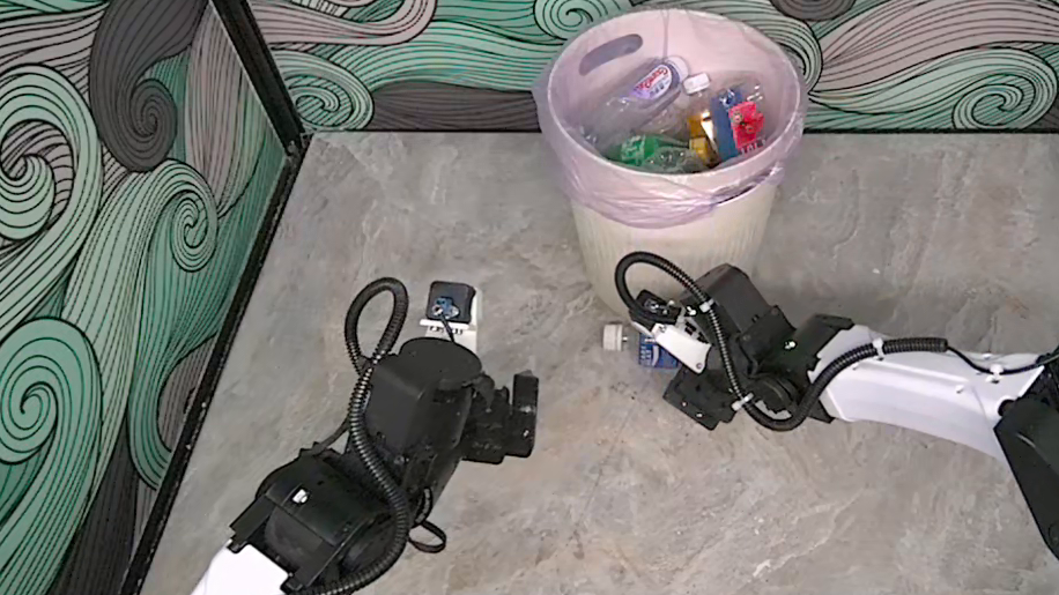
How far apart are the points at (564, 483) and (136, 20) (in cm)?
68.4
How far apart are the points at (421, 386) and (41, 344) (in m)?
0.486
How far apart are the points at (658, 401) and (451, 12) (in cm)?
57.5
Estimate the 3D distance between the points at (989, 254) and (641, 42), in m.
0.532
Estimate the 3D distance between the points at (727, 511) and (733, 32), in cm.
51.7
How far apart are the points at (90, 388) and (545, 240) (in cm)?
51.8
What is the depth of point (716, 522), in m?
0.874
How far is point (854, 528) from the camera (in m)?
0.873
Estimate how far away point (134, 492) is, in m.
0.912
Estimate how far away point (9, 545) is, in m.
0.736
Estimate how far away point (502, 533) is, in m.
0.870
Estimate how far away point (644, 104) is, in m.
0.941
